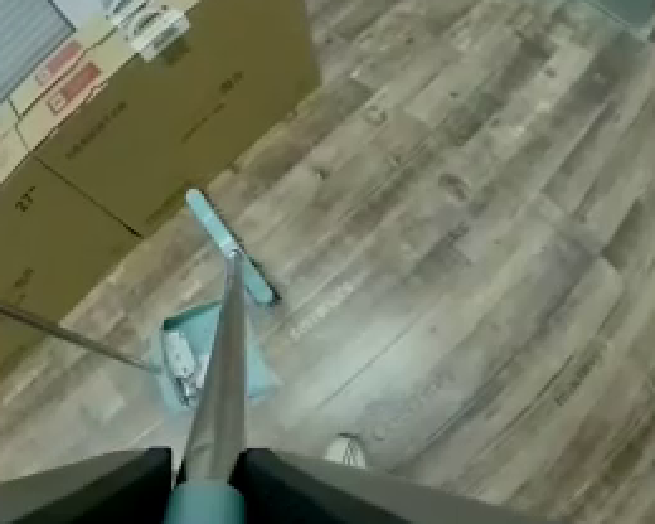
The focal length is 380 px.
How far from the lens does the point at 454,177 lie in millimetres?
945

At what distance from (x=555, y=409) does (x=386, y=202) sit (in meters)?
0.585

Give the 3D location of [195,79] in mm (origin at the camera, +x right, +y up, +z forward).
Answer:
(-265, 397, 732)

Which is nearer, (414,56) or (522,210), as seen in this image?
(522,210)

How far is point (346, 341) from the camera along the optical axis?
84.0cm

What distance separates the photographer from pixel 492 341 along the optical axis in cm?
81.3

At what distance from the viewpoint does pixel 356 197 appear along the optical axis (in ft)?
3.119

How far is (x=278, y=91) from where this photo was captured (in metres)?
0.961

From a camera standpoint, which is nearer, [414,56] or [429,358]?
[429,358]

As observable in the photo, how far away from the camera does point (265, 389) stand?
815 millimetres

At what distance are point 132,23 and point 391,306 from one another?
0.808 m

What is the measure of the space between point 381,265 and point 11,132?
860 mm

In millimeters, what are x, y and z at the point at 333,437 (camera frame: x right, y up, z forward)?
(25, -361, 763)

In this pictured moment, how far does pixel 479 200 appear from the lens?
3.018ft

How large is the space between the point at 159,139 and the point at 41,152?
0.891 ft

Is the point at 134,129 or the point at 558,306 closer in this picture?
the point at 134,129

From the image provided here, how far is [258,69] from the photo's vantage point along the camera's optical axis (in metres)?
0.851

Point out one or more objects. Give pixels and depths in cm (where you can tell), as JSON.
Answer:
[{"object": "dustpan", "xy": [200, 328], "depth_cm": 85.6}, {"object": "teal broom handle", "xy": [200, 477]}]
